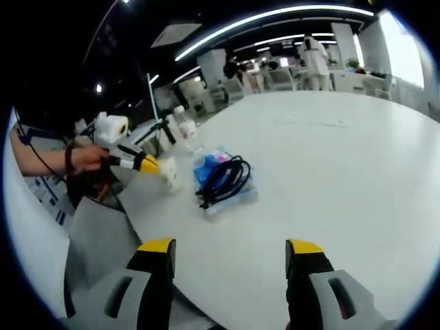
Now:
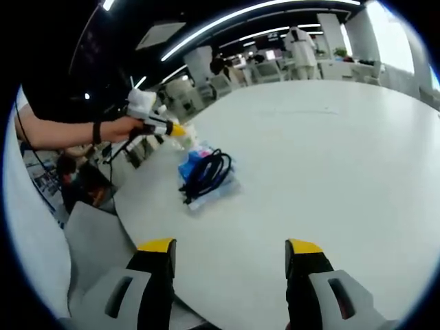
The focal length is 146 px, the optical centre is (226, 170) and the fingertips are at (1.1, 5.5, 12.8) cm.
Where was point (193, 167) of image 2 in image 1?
[210, 171]
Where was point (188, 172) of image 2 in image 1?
[205, 176]
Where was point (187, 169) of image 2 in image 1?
[203, 173]
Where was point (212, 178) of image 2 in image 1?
[231, 185]
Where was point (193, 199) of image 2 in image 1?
[210, 204]
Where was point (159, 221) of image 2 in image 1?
[171, 223]
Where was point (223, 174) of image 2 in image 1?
[242, 181]
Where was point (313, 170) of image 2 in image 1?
[327, 182]
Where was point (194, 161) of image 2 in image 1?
[211, 166]
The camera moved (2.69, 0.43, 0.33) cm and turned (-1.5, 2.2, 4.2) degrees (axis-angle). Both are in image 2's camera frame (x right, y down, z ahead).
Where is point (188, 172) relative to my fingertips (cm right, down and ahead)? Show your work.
Same point in image 1: (205, 176)
Lens distortion: small
With the camera's turn undone = (205, 176) rotated by (1.5, -2.2, -4.2) degrees = (200, 174)
Shift in x = 200 - 188 = 12 px
Pixels from centre = 200 - 226 = -26 px
Depth = (focal length × move right - pixels from centre × move ahead) / shift = (146 × 2.69 - (-26) × 0.33) / 12 = (392.74 - (-8.58)) / 12 = 401.32 / 12 = 33.4 cm
Right of the camera = (x - centre x) × depth / focal length = (188 - 226) × 33.4 / 146 = -8.7 cm
Down from the camera = (y - centre y) × depth / focal length = (172 - 170) × 33.4 / 146 = 0.5 cm
From the fingertips = (right, down, depth) - fingertips = (-8.7, 0.5, 33.4) - (1.1, 5.5, 12.8) = (-9.8, -5.0, 20.6) cm
Would closing now pinch that exact spot? no
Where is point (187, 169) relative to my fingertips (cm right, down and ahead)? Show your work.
Same point in image 1: (203, 173)
Lens distortion: too large to triangulate
Depth by eye ≈ 35.5 cm
Right of the camera ≈ -9.7 cm
Down from the camera ≈ -0.4 cm
From the fingertips = (right, down, depth) - fingertips = (-9.7, -0.4, 35.5) - (1.1, 5.5, 12.8) = (-10.8, -5.9, 22.7) cm
Would closing now pinch that exact spot? no
